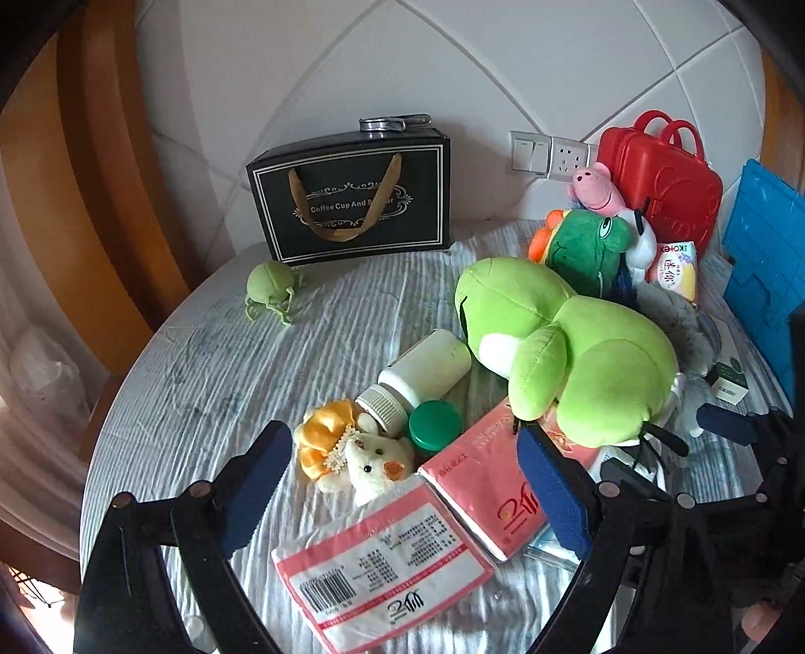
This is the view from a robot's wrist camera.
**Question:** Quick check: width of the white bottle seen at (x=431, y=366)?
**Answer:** 4.6 cm

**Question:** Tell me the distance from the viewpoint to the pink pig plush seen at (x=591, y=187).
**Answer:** 31.2 cm

